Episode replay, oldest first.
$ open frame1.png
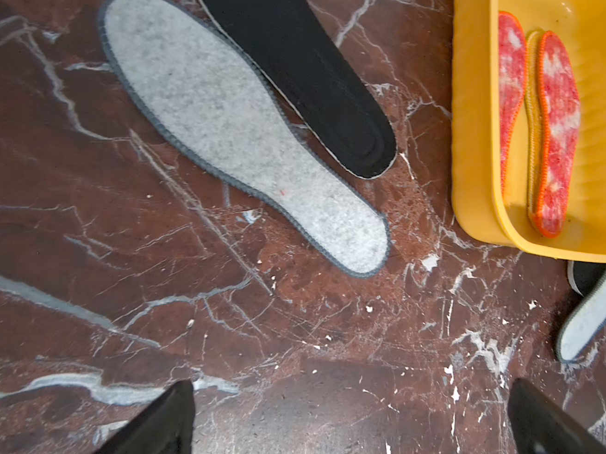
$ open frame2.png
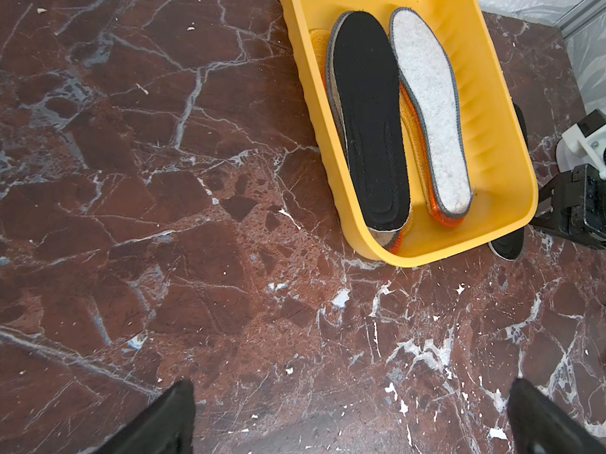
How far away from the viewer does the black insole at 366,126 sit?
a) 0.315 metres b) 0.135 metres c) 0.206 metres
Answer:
a
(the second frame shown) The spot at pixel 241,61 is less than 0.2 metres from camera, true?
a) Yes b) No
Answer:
b
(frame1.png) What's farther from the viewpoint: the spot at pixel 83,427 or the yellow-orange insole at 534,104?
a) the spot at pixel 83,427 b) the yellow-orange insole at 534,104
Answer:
b
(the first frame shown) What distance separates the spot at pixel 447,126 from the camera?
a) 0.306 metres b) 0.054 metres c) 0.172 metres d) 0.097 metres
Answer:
a
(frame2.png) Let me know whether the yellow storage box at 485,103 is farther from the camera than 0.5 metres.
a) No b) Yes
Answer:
a
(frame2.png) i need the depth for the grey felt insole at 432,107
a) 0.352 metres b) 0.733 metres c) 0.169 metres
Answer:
a
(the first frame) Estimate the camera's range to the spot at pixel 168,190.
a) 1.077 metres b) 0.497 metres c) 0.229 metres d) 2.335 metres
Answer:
c
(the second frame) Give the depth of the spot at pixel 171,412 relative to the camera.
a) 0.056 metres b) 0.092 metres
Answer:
b
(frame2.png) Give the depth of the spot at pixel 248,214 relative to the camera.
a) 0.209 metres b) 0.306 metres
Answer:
b
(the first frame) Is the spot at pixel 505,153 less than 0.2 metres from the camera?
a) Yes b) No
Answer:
b
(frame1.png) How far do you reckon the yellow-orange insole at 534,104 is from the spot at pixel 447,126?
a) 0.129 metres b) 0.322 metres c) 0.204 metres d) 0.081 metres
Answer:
a
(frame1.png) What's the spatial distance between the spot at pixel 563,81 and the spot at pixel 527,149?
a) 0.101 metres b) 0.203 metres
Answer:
a
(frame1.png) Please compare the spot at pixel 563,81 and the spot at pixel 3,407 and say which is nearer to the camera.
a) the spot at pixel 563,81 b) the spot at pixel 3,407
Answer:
b
